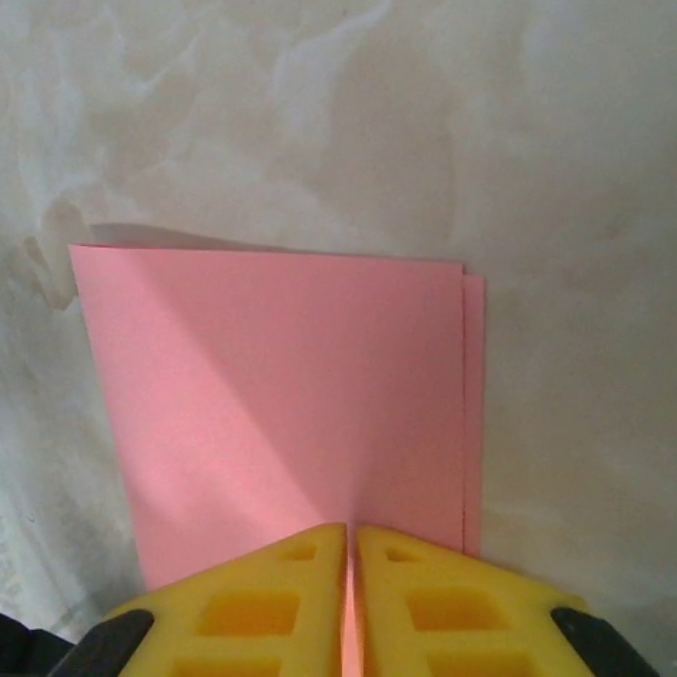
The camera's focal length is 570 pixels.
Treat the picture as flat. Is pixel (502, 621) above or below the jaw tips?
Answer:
Pixel (502, 621) appears below the jaw tips in the picture.
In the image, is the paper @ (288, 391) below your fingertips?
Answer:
No.
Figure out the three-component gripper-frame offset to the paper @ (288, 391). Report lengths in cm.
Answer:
To land the fingertips on the paper @ (288, 391), translate the gripper 1.2 centimetres to the left, 2.4 centimetres up and 1.2 centimetres forward.
